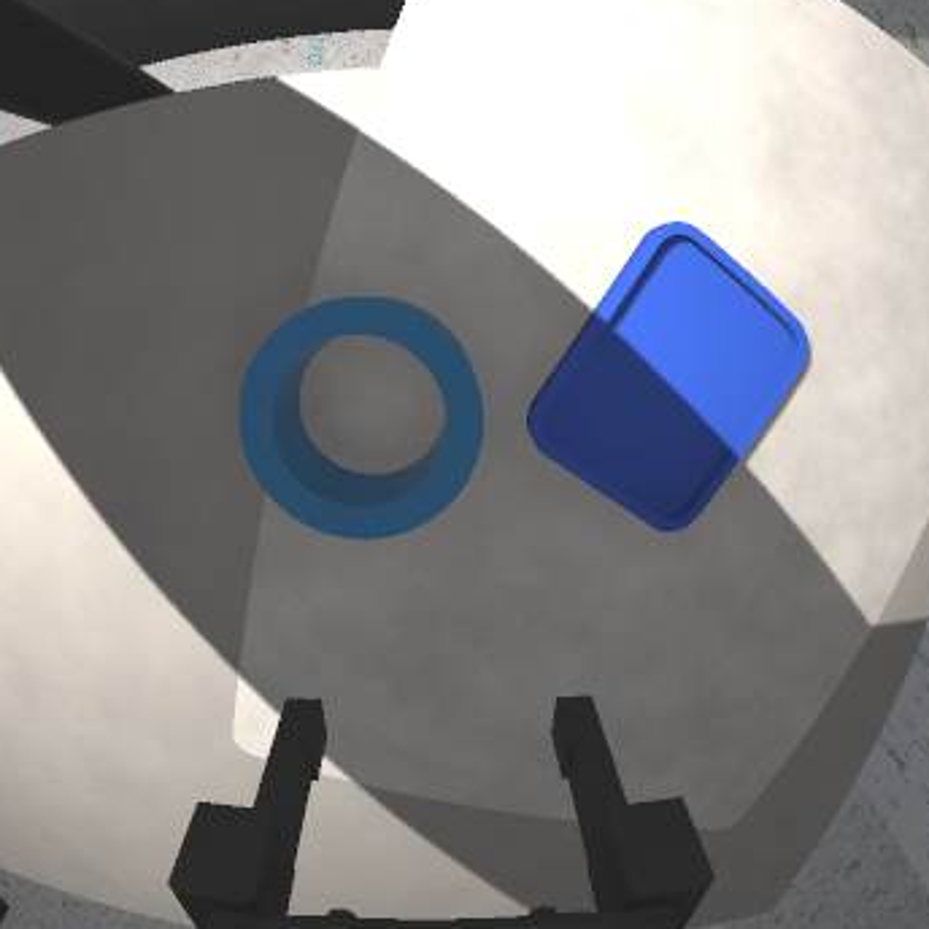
**How far forward of the tool tip is the roll of tape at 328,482, along the tool axis? Report lengths in inches. Digits only.**
5.4

**Tell me which way, left or right, the TCP should go for the tray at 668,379.**
right

**Point the gripper at the tray: going by the camera picture, up or down?**
up

**gripper to point 41,741 move?? left right up down fwd back
Report lengths in inches.**
left: 13.6, then down: 8.6, then forward: 6.5

**Going 3 in along the direction the fingers point: short of the tray still? (Y/N)**
Y

**how far from point 455,41 are the gripper tips right now
Report lengths in inches. Digits only.**
11.6

**In which lateral direction, left or right, does the roll of tape sit relative to the gripper?**
left

